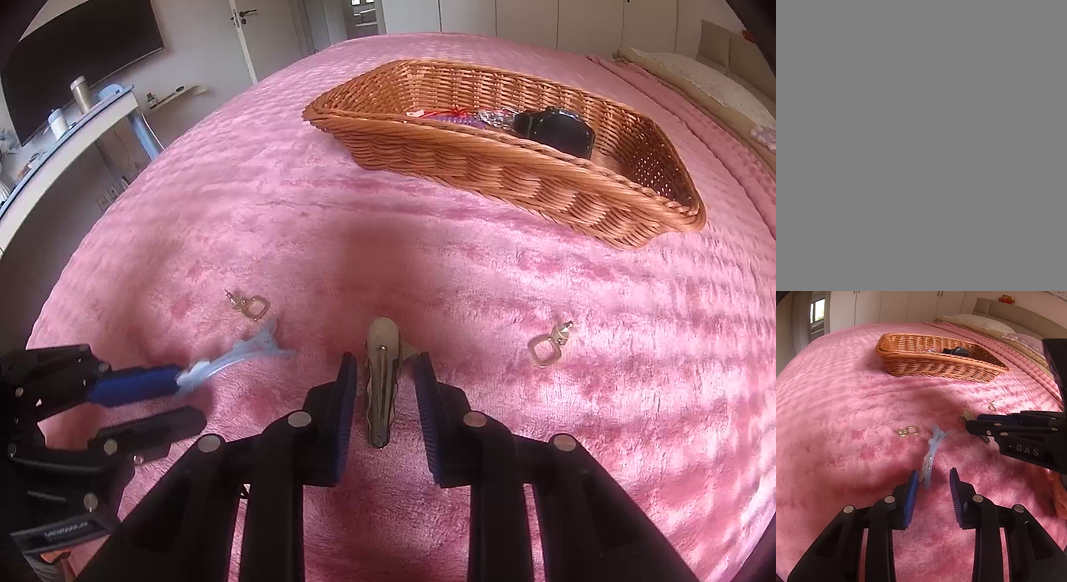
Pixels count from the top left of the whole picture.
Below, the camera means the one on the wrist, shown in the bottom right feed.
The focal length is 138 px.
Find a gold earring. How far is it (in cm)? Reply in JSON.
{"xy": [909, 431], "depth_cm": 16.0}
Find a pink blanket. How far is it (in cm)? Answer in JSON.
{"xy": [834, 425], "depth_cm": 14.3}
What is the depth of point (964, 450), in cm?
15.8
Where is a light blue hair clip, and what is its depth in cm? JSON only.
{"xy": [933, 447], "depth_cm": 15.2}
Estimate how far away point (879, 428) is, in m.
0.15
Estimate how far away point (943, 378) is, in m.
0.27
